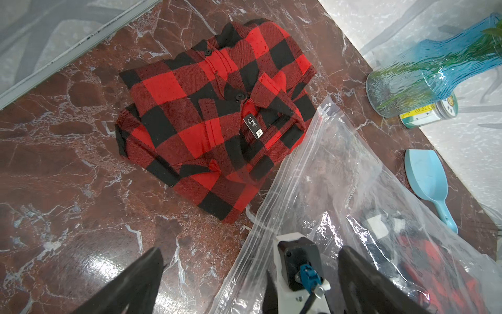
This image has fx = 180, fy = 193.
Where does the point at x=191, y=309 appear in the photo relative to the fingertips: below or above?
below

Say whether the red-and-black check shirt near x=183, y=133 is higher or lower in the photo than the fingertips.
higher

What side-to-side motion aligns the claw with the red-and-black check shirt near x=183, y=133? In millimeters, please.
85 mm left

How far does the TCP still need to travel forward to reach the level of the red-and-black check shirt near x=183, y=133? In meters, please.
approximately 0.151 m

